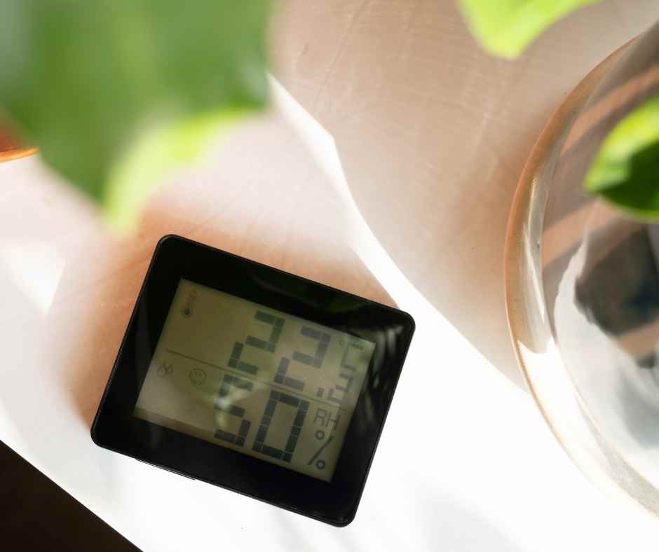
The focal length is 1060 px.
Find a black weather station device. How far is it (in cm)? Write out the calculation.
Position in the image: (254, 381)
Opposite edges: (125, 336), (383, 423)
Apparent span = √((383 - 125)² + (423 - 336)²) = 272 px
Real span ≈ 6.8 cm
Distance = focal length × real span / apparent span = 1060 × 6.8 / 272 = 26.5 cm
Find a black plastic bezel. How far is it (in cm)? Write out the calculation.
Position in the image: (226, 459)
Opposite edges: (125, 336), (383, 423)
Apparent span = √((383 - 125)² + (423 - 336)²) = 272 px
Real span ≈ 6.8 cm
Distance = focal length × real span / apparent span = 1060 × 6.8 / 272 = 26.5 cm
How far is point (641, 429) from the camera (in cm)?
20.6
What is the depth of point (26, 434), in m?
0.272
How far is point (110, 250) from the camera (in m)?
0.269
